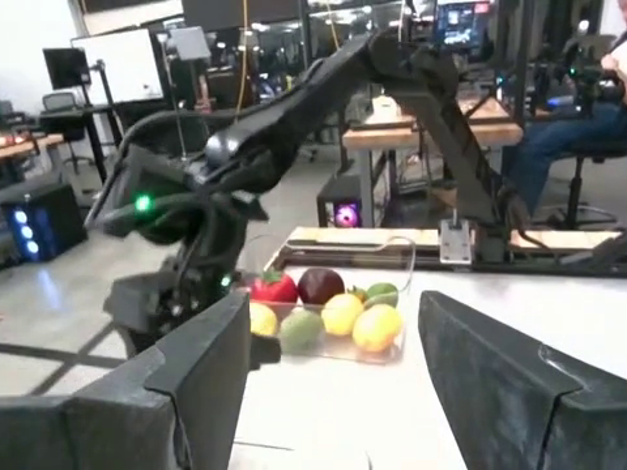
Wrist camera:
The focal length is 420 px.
Compare the depth of the spot at pixel (171, 392) and the spot at pixel (402, 372); which is closer to the camera?
(a) the spot at pixel (171, 392) (b) the spot at pixel (402, 372)

(a) the spot at pixel (171, 392)

what is distance of the spot at pixel (43, 289) to the camera
(a) 141 centimeters (b) 75 centimeters (c) 265 centimeters

(c) 265 centimeters

What's the z-distance of the spot at pixel (267, 440) from the camera?
(a) 68 centimeters (b) 44 centimeters (c) 106 centimeters (d) 28 centimeters

(b) 44 centimeters

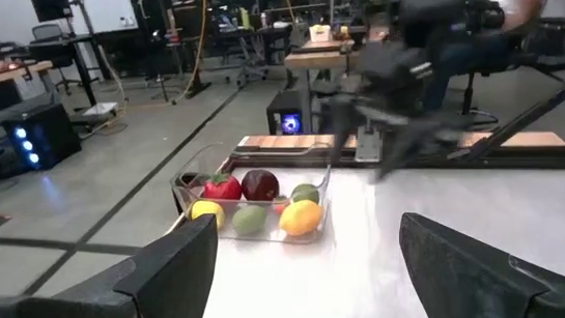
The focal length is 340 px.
Compare the depth of the spot at pixel (154, 151) and the spot at pixel (249, 71); which is closer to the camera?
(a) the spot at pixel (249, 71) (b) the spot at pixel (154, 151)

(b) the spot at pixel (154, 151)

what is distance of the spot at pixel (220, 96) to the camera
(a) 792 centimeters (b) 443 centimeters

(b) 443 centimeters

What's the z-distance of the spot at pixel (29, 183) from the camera?
(a) 187 centimeters (b) 605 centimeters (c) 277 centimeters (d) 409 centimeters

(c) 277 centimeters

